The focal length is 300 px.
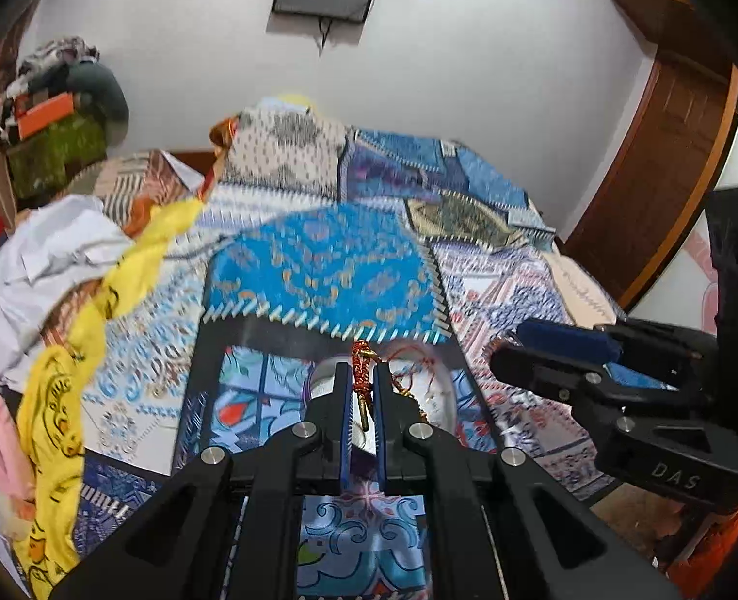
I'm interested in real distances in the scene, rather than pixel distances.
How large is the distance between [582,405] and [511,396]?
11.5 centimetres

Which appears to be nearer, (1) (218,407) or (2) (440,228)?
(1) (218,407)

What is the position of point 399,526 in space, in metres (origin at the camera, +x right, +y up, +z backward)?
(0.018, -0.133, -0.138)

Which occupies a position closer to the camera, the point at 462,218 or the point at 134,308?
the point at 134,308

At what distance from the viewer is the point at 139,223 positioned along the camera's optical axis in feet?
1.838

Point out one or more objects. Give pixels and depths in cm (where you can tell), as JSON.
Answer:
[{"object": "box", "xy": [441, 397], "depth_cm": 19.0}, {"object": "wooden door", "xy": [655, 179]}]

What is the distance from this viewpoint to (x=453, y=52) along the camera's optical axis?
1.017 meters

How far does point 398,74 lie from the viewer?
1101 millimetres

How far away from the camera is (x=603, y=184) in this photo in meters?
1.540

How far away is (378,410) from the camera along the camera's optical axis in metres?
0.090

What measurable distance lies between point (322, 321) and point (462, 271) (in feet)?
0.592

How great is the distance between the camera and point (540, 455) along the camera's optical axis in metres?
0.156

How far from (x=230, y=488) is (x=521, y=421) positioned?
0.185 metres

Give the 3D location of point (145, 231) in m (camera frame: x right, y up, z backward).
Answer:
(-0.373, 0.114, -0.386)

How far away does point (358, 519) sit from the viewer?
0.454 ft

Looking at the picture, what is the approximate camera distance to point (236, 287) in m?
0.223

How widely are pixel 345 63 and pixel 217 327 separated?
136.1cm

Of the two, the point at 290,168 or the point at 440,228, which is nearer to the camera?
the point at 440,228
